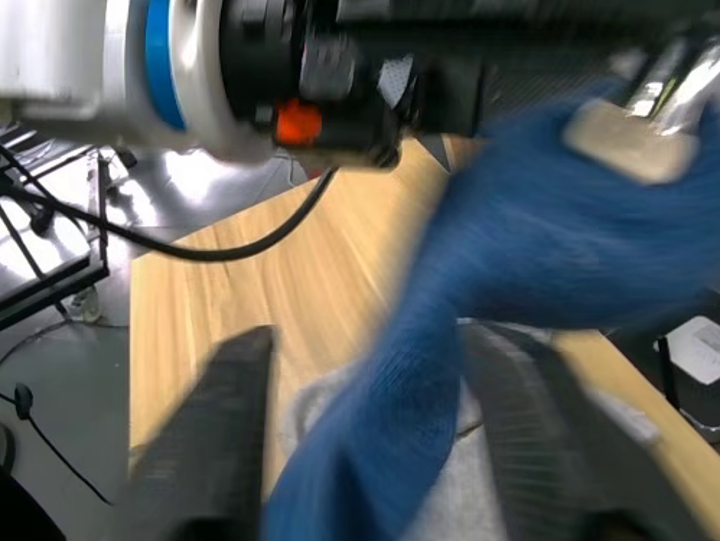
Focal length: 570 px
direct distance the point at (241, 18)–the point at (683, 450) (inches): 11
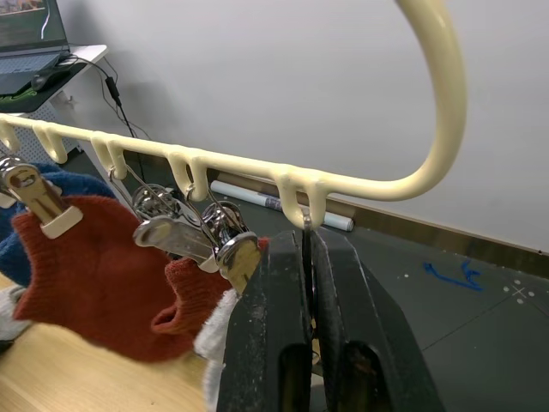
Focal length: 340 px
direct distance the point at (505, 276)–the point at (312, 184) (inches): 45
